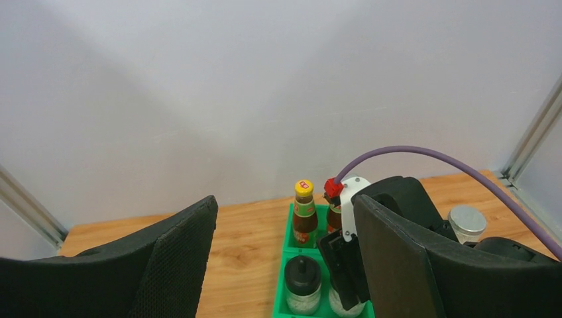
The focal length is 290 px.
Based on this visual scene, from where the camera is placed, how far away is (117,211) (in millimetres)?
704

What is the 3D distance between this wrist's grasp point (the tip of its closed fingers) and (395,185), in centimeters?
15.5

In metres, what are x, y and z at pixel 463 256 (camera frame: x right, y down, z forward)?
(0.045, 0.024, 0.071)

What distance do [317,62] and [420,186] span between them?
1.105 feet

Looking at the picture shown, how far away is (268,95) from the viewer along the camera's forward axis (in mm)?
551

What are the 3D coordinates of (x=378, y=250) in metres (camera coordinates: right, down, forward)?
(0.036, 0.035, 0.112)

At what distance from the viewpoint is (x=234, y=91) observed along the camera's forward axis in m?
0.54

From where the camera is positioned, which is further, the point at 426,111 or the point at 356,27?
the point at 426,111

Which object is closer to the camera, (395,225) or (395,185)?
(395,225)

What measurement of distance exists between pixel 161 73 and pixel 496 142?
0.79 meters

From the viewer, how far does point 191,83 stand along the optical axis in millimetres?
517

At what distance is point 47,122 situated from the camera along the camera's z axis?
52.8 centimetres

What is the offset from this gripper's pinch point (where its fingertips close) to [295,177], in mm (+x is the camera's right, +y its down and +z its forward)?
(25, 21, 556)

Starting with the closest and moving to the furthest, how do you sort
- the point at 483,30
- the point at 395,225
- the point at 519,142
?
the point at 395,225, the point at 483,30, the point at 519,142

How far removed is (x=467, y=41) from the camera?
528mm

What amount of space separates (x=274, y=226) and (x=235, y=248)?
0.10m

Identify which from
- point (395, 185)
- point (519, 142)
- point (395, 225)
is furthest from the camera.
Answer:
point (519, 142)

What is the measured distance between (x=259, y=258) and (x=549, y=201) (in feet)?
2.34

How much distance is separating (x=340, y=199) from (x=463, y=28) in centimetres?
41.3

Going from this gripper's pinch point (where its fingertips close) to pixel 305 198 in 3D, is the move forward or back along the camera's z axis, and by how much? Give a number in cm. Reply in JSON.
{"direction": "forward", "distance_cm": 36.3}

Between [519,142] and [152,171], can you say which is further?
[519,142]

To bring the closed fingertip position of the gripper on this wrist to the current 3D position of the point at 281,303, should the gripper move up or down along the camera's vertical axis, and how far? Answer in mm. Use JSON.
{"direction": "down", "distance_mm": 218}

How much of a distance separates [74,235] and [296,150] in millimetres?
582

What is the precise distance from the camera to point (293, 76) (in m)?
0.53

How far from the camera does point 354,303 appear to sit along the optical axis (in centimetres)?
37.1

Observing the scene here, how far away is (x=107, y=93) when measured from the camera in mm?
506

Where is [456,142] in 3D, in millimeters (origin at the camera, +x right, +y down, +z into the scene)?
(418, -47, 697)
